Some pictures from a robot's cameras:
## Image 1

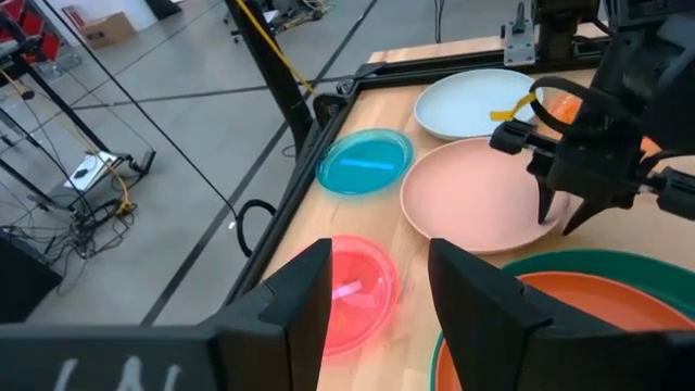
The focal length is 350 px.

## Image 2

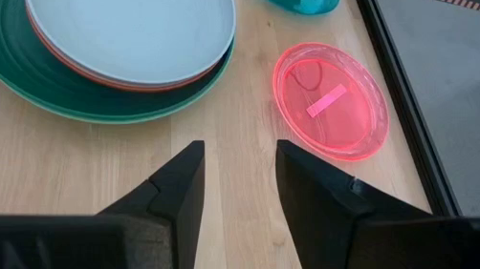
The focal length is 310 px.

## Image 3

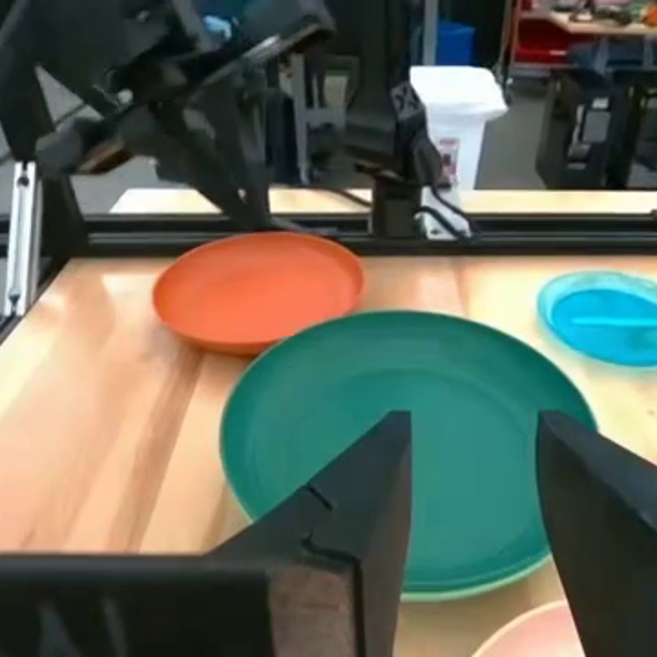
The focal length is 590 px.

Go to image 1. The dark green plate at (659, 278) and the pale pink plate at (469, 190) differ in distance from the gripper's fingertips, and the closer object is the dark green plate.
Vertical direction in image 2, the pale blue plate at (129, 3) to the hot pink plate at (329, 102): down.
